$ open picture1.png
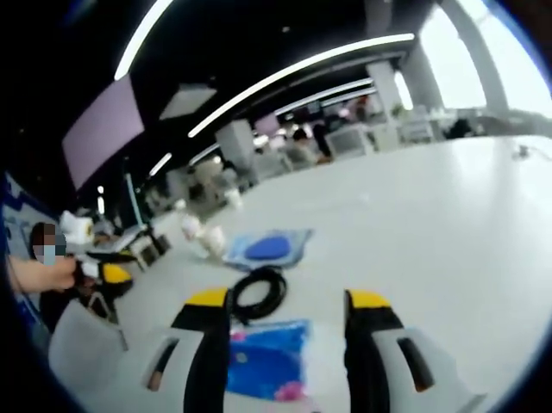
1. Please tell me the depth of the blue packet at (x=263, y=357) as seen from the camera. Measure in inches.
6.0 in
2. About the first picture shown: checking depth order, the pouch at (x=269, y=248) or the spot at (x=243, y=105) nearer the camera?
the pouch at (x=269, y=248)
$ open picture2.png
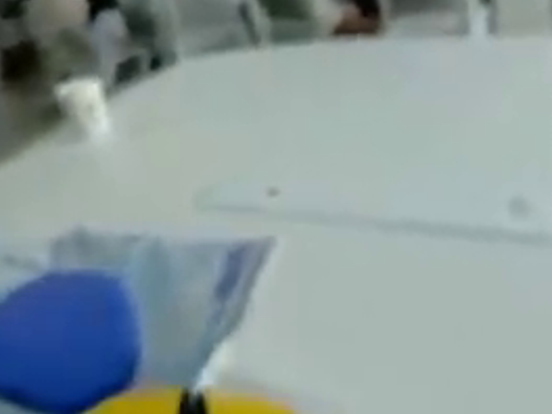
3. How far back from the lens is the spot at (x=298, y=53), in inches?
33.0 in
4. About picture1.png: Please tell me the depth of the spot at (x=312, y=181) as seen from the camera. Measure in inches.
31.7 in
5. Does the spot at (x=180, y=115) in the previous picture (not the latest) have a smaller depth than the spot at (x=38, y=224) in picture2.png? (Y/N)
N
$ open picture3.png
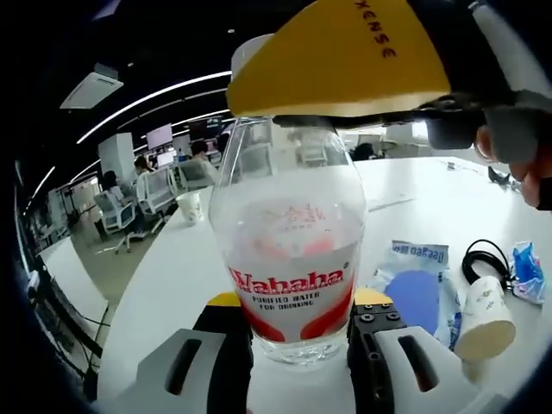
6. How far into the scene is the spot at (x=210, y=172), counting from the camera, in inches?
78.5 in
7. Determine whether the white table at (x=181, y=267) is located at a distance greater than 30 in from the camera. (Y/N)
N
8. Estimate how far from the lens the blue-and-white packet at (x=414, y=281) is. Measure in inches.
7.3 in
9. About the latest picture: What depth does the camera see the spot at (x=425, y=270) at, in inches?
7.9 in
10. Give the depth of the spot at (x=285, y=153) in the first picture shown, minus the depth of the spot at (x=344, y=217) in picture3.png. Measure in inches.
106.3 in
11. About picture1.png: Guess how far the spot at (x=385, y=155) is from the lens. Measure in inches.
30.8 in
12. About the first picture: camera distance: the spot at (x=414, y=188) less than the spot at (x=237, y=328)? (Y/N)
N
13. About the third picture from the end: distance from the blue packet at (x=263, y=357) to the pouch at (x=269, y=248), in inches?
9.8 in
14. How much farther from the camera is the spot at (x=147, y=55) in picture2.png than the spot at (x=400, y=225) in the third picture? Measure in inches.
96.5 in
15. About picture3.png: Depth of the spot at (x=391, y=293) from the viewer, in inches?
7.0 in
